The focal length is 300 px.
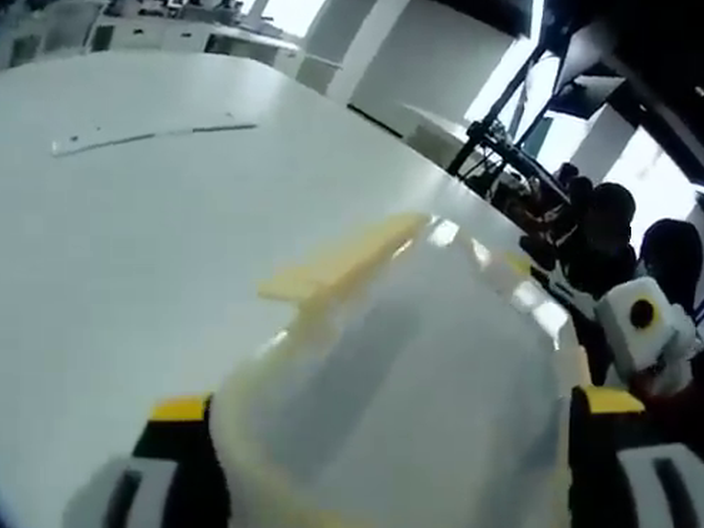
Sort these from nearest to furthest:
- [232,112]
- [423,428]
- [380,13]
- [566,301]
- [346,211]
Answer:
[423,428] < [566,301] < [346,211] < [232,112] < [380,13]

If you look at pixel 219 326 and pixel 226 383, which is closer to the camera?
pixel 226 383

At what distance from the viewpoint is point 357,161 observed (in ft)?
1.469

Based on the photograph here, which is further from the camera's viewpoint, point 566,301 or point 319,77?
point 319,77

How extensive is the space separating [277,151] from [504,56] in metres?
4.779

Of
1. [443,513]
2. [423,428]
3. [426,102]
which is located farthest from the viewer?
[426,102]

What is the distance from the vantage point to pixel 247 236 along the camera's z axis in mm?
218

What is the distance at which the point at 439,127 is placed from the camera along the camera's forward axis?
183.8 centimetres

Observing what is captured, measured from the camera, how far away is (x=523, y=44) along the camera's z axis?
10.020 feet

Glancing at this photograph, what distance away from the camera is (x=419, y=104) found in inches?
163.46

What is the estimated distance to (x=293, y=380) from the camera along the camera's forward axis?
0.488ft

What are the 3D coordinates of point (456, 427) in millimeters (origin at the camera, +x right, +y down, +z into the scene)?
(63, 106, 164)

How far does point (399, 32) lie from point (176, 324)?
5.317 meters

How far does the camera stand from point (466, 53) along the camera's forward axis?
3.522 metres

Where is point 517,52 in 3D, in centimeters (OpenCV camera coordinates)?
(236.9, -321.9, 316.2)

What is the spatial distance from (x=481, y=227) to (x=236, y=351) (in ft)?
1.516

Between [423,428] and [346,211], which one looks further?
[346,211]

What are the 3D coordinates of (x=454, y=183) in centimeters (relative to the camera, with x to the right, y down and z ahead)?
(23.5, -18.7, 64.9)

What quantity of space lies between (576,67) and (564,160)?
3942 mm

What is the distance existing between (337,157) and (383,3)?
164.54 inches

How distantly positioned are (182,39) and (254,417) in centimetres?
242.2

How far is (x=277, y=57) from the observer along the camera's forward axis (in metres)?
2.257

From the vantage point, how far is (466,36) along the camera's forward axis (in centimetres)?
340.0
